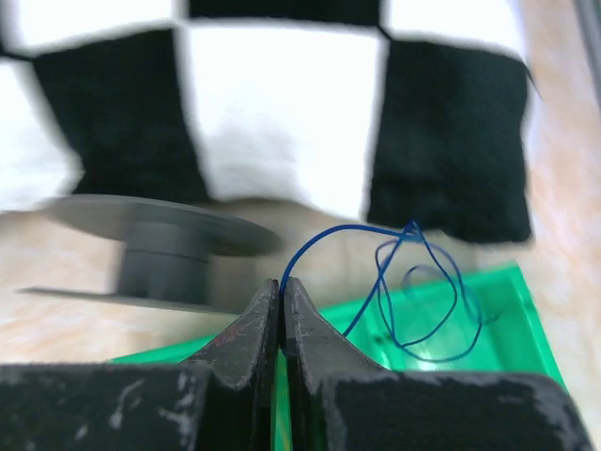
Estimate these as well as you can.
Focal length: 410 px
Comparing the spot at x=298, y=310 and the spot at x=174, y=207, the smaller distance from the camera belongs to the spot at x=298, y=310.
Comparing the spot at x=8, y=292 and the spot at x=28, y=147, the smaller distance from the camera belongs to the spot at x=28, y=147.
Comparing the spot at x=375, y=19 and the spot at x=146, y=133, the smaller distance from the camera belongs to the spot at x=375, y=19.
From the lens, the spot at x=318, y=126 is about 319 mm away.
